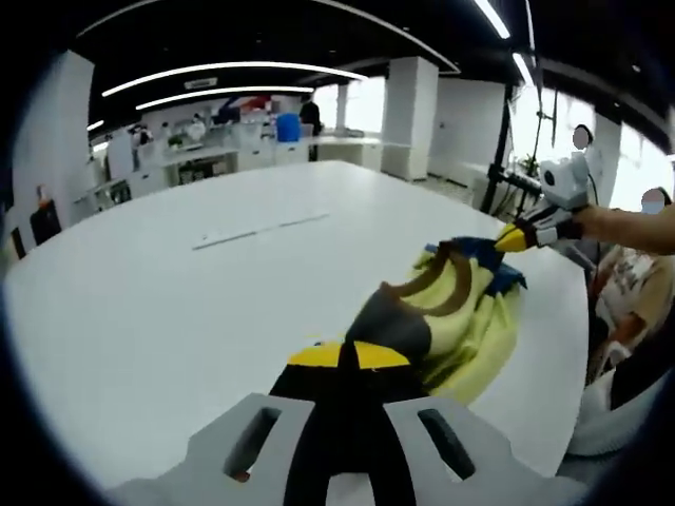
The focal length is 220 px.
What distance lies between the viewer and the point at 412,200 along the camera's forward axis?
607 mm

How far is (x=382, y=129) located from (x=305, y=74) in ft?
9.17

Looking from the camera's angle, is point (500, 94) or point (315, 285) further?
point (500, 94)

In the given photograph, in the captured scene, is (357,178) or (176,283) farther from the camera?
(357,178)

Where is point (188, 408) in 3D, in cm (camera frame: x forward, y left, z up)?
(12.4, 14.5, -14.6)

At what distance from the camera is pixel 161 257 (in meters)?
0.30

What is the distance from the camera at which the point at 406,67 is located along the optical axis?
3.08 m

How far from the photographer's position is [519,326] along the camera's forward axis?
0.22 m

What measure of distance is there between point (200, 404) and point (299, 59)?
5611mm

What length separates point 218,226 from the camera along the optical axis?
414mm

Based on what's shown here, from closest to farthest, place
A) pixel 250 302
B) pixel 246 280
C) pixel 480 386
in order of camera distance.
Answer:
pixel 480 386 < pixel 250 302 < pixel 246 280

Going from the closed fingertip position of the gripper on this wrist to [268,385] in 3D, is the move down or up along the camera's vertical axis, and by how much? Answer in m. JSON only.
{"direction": "down", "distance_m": 0.072}

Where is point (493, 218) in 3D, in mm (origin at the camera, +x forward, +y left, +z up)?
(560, -434, 90)

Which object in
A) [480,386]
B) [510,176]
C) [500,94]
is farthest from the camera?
[500,94]

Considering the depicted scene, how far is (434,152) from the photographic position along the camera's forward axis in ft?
14.05

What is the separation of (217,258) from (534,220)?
49.4 centimetres

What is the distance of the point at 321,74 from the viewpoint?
446.1 centimetres

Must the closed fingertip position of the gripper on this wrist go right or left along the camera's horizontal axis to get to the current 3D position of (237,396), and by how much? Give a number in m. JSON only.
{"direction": "left", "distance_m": 0.094}

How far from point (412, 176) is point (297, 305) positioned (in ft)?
14.14

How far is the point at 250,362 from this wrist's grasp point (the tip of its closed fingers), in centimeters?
12.3

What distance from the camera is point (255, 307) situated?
0.802ft

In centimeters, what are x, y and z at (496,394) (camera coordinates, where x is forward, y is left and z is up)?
(14.9, -14.8, -14.5)

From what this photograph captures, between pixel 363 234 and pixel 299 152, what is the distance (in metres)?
2.18

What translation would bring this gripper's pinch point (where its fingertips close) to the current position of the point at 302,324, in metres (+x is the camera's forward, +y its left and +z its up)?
(0.106, 0.046, -0.031)

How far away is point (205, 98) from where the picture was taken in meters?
3.82

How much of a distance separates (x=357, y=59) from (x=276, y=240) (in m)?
5.13

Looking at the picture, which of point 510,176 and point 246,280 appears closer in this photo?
point 246,280
